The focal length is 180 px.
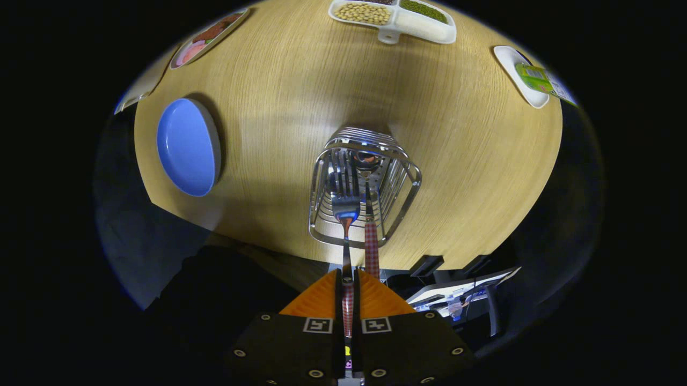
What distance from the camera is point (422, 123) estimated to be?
0.561 feet

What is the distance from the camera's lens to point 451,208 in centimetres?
24.0

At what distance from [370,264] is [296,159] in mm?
170

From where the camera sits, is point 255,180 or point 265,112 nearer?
point 265,112

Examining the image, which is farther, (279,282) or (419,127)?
(279,282)

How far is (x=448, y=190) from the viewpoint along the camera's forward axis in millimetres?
221

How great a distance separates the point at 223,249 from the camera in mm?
311

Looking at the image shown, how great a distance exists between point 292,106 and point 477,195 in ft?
0.967

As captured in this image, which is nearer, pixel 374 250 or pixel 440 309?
pixel 374 250

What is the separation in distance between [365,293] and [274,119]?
22.6 centimetres

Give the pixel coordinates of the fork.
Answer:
[346,206]

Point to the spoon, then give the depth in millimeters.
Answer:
[370,236], 162 millimeters

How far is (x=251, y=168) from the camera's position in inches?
9.14

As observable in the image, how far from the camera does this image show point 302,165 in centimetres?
22.4

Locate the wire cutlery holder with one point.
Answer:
(365, 187)

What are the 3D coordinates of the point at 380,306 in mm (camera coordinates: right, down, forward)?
(18, 68, 80)

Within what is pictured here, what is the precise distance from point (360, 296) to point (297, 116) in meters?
0.213

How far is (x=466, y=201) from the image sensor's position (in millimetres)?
229

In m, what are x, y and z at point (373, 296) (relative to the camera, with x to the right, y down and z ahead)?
(0.015, 0.068, 0.092)

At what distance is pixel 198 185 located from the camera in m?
0.251
